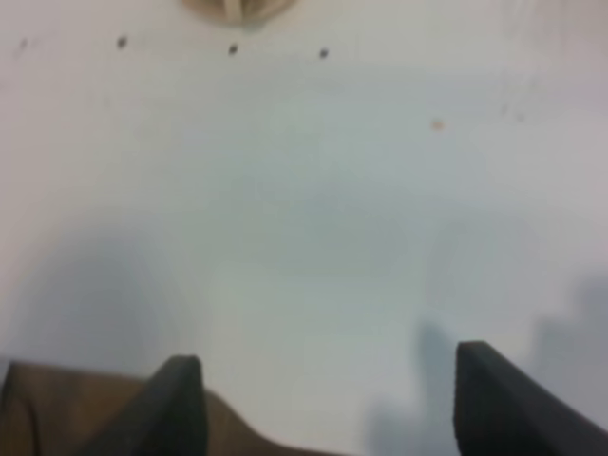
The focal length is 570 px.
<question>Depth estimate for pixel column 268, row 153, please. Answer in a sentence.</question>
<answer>Pixel column 268, row 153 has a depth from the camera of 39.4cm.</answer>
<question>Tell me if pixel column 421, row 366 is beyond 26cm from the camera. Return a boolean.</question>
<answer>true</answer>
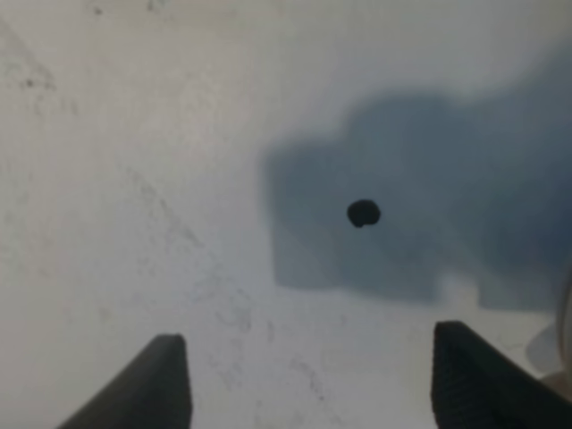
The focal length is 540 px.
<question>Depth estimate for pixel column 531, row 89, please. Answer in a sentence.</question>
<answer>Pixel column 531, row 89 has a depth from the camera of 13.0cm.</answer>
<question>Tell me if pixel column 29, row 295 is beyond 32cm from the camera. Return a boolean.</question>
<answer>false</answer>
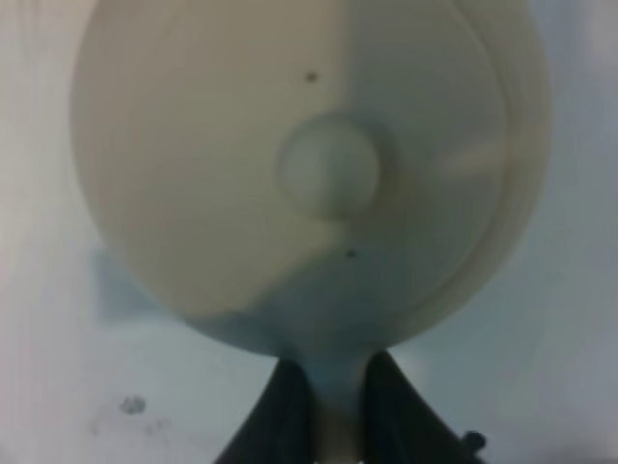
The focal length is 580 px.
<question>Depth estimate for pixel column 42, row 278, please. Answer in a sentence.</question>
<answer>Pixel column 42, row 278 has a depth from the camera of 15.6cm.</answer>
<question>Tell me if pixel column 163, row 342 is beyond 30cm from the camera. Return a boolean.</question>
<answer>false</answer>
